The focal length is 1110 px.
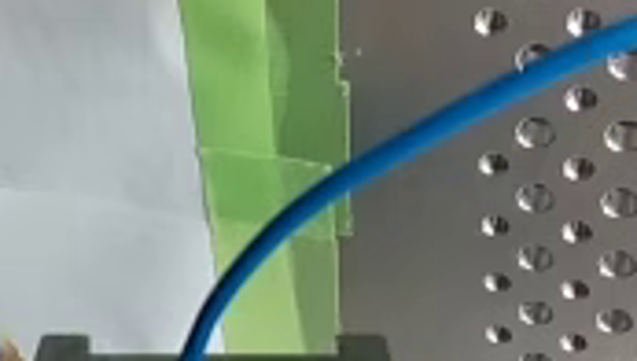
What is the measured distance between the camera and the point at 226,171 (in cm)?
31.5

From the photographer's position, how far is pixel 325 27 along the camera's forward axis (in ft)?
0.912

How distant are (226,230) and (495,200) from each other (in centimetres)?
8.1

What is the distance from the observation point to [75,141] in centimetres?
33.1

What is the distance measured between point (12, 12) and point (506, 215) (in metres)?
0.147

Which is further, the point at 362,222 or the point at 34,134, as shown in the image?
the point at 34,134

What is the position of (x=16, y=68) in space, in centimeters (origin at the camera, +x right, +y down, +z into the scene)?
(-8.9, -3.3, 32.2)

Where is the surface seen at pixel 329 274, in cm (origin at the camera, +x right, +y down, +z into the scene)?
(0.3, 2.8, 32.9)

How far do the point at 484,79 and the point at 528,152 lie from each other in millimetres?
23

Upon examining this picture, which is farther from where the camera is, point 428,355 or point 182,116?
point 428,355

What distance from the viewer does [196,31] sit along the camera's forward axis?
0.289m

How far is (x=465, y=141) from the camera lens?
28.7 centimetres

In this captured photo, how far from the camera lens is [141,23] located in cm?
29.4

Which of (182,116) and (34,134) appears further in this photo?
(34,134)

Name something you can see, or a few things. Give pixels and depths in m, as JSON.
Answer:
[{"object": "green tape", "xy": [255, 57], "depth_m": 0.289}]

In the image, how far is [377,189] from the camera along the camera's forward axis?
305mm

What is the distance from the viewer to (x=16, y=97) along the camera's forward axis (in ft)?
1.079
